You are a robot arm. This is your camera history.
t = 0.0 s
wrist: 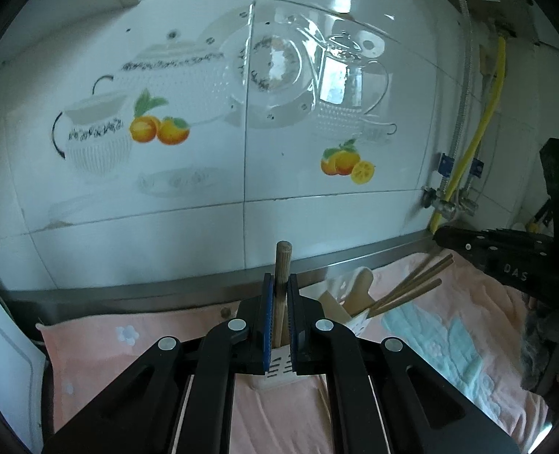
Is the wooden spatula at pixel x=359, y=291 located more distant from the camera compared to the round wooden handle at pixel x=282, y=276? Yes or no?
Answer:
Yes.
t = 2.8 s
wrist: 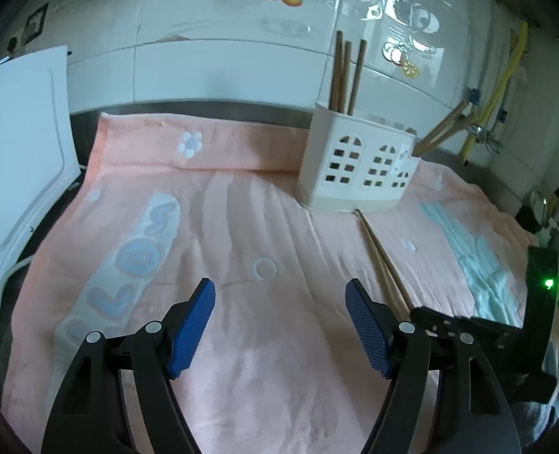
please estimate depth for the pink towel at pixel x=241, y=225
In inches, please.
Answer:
Roughly 10.6 in.
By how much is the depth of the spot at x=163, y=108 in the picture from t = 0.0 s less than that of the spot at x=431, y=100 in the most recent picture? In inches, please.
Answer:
6.7 in.
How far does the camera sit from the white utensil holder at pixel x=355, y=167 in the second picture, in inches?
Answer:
Roughly 11.2 in.
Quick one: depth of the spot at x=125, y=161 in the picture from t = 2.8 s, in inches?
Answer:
Roughly 12.0 in.
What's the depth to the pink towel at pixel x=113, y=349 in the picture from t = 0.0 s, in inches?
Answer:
Roughly 10.0 in.
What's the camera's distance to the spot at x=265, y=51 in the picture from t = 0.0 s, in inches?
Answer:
Roughly 7.2 in.
